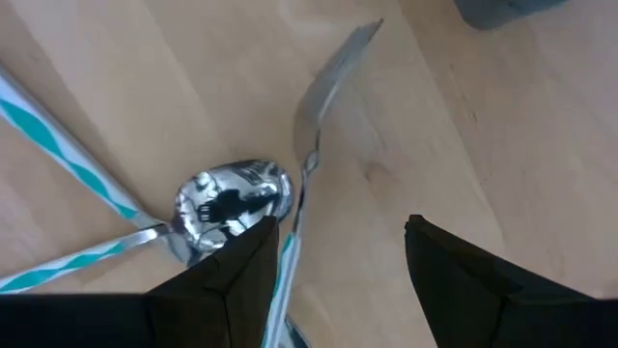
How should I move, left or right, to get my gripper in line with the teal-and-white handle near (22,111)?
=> left
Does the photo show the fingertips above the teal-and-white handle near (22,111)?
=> No
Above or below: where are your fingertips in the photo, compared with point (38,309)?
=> Above
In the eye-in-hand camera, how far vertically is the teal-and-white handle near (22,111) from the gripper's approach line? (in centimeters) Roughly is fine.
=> up by 4
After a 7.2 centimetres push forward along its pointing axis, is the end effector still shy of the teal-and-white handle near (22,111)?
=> No
